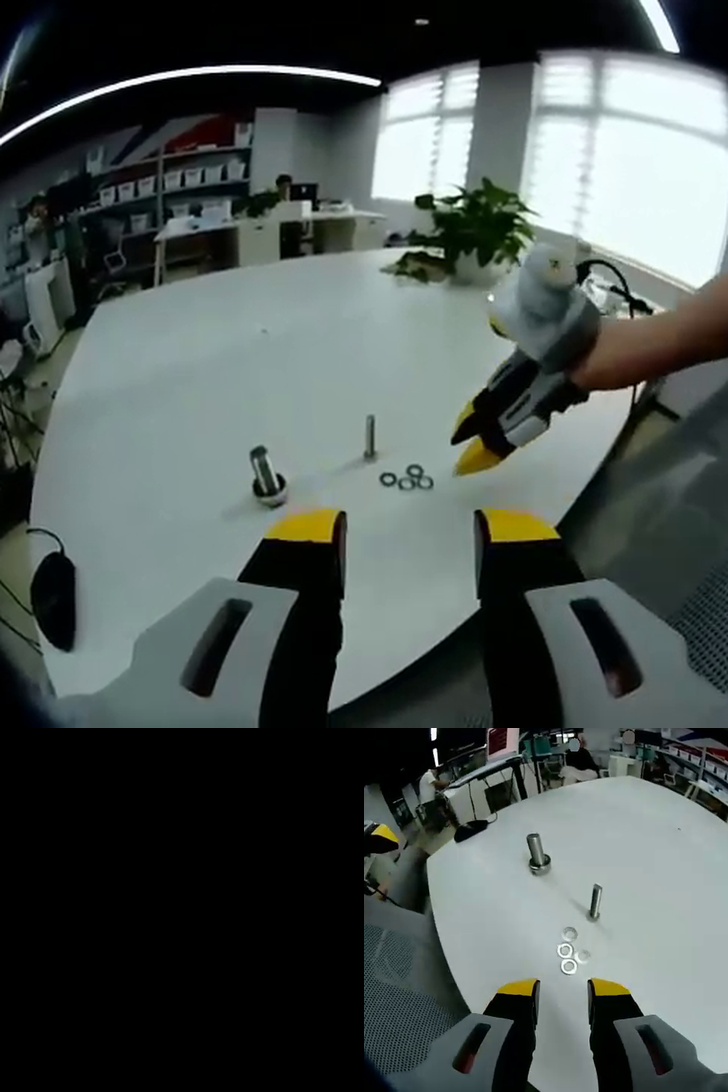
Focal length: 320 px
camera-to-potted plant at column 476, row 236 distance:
0.82 m
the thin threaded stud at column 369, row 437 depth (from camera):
0.33 m
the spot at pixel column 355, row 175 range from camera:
4.10 m
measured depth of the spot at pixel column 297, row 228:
3.65 m
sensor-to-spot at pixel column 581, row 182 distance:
1.70 m
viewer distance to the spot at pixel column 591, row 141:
1.50 m
